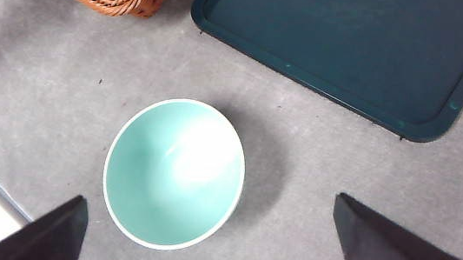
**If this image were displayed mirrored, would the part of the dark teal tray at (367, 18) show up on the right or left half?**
left

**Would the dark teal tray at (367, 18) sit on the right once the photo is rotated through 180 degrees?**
no

